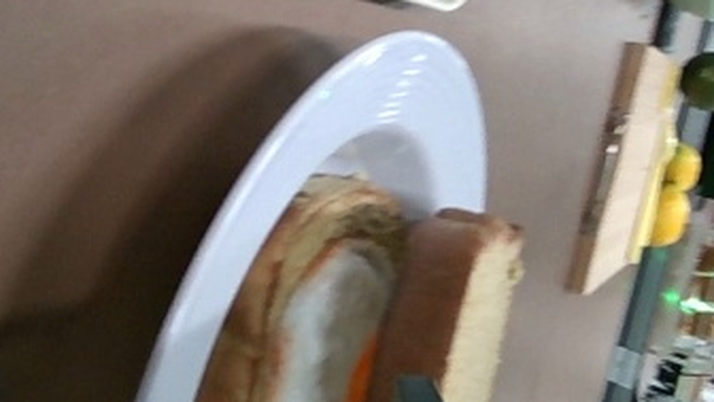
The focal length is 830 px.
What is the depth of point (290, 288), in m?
0.224
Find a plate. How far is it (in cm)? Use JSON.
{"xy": [394, 118], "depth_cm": 24.8}
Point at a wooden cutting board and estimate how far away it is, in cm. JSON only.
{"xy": [615, 220], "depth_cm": 78.8}
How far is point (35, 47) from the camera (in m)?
0.167
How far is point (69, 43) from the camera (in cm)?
17.5
